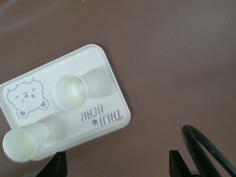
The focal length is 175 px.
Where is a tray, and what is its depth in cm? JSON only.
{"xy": [105, 67], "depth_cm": 42.8}
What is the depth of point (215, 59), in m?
0.415
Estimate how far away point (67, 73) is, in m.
0.435
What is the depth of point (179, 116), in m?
0.436
